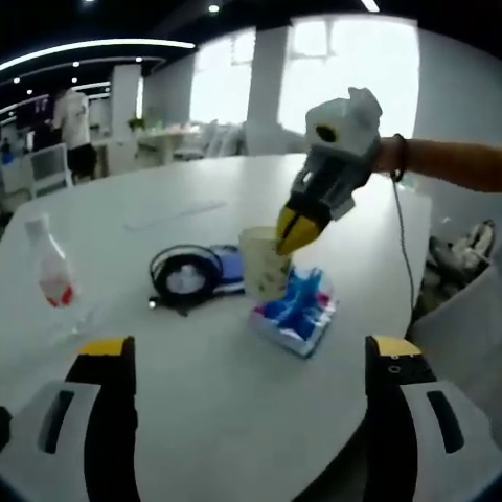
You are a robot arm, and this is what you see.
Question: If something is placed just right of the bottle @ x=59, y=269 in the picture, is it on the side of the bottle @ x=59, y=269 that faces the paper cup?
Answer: yes

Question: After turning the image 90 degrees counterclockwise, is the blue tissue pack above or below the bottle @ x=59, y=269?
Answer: above

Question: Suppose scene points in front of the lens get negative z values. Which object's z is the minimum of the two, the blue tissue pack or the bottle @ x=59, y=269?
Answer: the blue tissue pack

